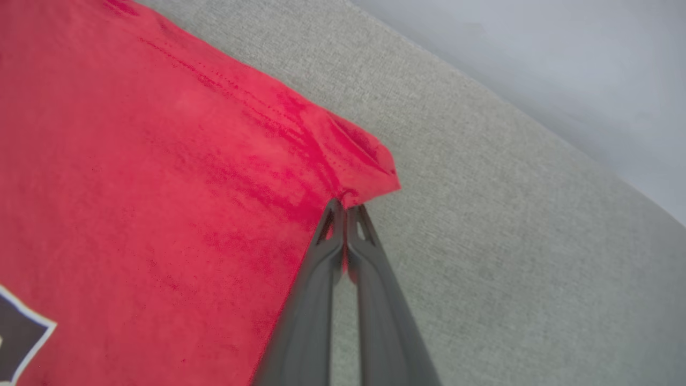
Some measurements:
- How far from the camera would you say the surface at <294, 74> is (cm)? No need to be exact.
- 14 cm
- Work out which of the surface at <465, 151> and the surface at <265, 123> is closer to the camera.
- The surface at <265, 123>
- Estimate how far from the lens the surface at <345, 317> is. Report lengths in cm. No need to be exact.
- 13 cm
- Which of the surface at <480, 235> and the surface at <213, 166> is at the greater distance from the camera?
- The surface at <480, 235>
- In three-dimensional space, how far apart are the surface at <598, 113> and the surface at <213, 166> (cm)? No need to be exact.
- 38 cm
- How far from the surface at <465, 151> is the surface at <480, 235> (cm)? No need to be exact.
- 5 cm
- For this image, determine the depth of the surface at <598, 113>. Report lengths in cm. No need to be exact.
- 27 cm
